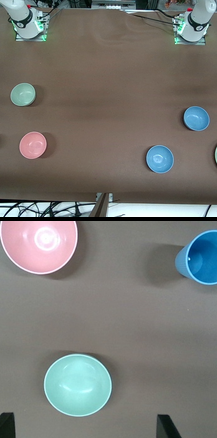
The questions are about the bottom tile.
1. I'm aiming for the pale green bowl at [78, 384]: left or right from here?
Left
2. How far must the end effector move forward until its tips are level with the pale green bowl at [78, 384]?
Around 35.8 centimeters
